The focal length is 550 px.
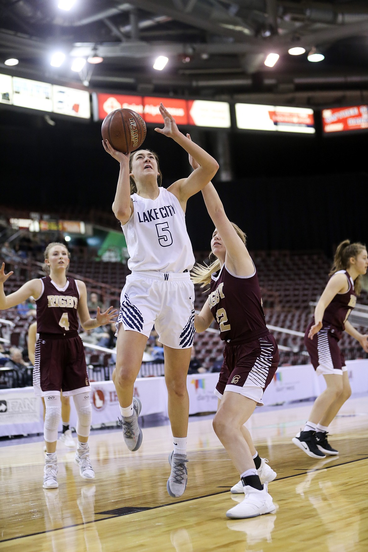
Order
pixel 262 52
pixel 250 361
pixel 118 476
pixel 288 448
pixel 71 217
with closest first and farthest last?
pixel 250 361
pixel 118 476
pixel 288 448
pixel 262 52
pixel 71 217

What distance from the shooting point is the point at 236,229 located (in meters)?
3.77

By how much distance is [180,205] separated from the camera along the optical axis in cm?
355

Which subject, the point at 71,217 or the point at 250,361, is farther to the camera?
the point at 71,217

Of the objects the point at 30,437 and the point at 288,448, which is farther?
the point at 30,437

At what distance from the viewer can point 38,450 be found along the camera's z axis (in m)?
6.38

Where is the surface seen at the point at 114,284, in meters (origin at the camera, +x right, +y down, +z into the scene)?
(-2.15, 0.27, 16.91)

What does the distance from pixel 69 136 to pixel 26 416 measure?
1662 centimetres

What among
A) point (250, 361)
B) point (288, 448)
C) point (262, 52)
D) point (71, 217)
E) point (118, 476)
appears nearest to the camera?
point (250, 361)

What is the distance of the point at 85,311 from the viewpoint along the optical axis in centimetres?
473

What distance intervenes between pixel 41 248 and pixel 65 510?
14.4 metres

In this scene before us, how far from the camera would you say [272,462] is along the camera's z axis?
4.61m

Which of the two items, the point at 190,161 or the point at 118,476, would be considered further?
the point at 118,476

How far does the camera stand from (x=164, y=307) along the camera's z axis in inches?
129

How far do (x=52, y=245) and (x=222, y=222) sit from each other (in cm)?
202

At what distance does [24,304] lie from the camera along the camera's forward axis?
45.2 feet

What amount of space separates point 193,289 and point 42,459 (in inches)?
127

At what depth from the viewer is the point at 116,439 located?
277 inches

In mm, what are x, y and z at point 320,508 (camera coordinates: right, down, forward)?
(733, 1247, 2953)

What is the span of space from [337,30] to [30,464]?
1391 cm

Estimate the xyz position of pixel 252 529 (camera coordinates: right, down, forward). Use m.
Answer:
(0.33, 1.22, 2.64)

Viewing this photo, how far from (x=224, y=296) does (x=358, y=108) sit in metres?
18.4

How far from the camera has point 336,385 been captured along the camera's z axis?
488cm
